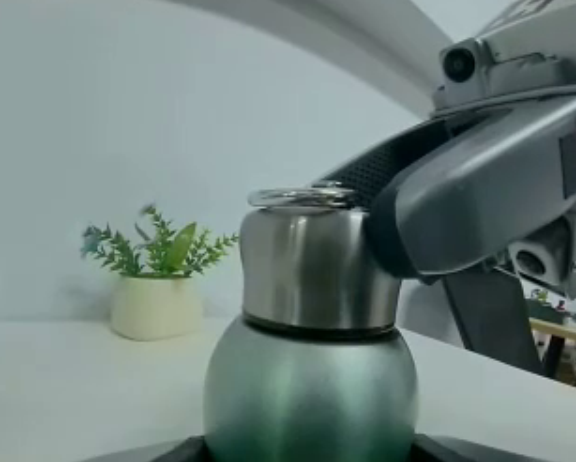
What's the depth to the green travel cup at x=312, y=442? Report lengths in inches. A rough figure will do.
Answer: 2 inches
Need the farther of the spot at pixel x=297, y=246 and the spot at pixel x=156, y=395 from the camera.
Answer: the spot at pixel x=156, y=395
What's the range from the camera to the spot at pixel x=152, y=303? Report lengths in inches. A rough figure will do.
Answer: 13 inches
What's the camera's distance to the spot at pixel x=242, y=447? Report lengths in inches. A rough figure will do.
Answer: 2 inches
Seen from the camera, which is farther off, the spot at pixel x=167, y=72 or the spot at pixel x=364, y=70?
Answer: the spot at pixel x=364, y=70
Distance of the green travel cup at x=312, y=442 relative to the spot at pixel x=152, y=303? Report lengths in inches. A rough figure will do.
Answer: 13 inches
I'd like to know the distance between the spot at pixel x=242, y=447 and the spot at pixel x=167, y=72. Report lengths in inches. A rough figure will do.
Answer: 22 inches
